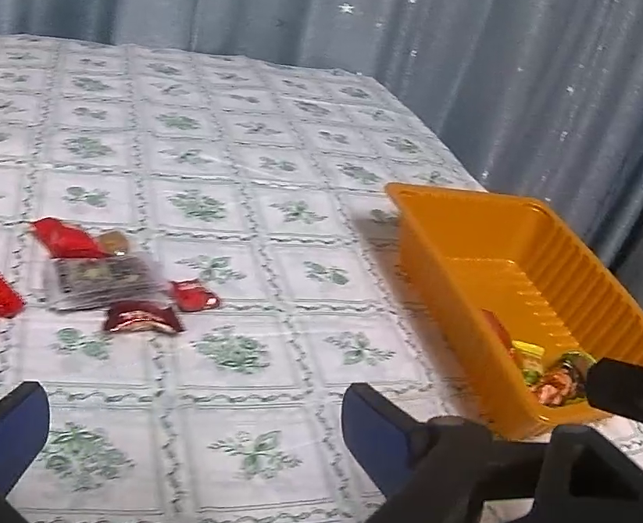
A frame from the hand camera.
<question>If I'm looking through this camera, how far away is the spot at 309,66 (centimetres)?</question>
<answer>Somewhere near 98.9 centimetres.</answer>
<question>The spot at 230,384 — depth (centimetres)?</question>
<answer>Its depth is about 37.4 centimetres.</answer>
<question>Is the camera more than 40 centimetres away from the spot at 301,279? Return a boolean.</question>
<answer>True</answer>
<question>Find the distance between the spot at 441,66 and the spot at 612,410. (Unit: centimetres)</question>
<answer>~103.9 centimetres</answer>
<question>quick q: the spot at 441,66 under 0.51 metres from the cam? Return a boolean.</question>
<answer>False</answer>
